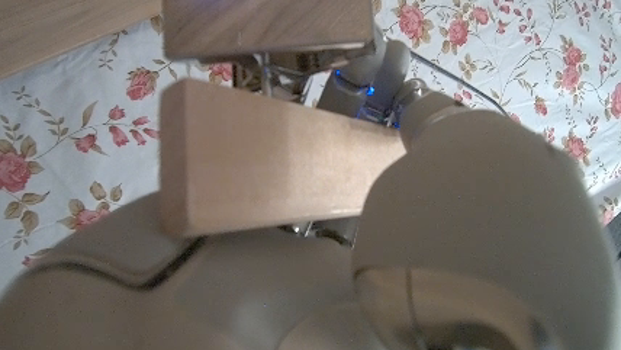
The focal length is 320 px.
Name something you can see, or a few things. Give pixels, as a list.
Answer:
- stick (272,154)

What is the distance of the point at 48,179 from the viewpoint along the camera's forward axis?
462 mm

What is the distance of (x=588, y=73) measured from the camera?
71.7cm

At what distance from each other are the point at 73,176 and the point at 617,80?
3.816 feet

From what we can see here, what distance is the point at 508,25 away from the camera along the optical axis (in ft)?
2.11

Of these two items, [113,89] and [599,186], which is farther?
[599,186]

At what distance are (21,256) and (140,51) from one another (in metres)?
0.29

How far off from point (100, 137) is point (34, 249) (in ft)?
0.52

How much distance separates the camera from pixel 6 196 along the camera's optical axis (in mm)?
452

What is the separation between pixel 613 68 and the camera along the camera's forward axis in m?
0.74

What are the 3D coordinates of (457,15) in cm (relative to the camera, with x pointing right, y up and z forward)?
(29.4, 29.3, 60.6)

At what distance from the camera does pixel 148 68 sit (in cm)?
47.6

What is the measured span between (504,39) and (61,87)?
774 mm

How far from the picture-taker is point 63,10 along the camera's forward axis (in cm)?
33.5

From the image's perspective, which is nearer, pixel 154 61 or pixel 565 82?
pixel 154 61

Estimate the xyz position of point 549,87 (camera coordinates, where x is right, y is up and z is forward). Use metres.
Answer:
(0.551, 0.186, 0.686)

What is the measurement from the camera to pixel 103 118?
47.0 cm
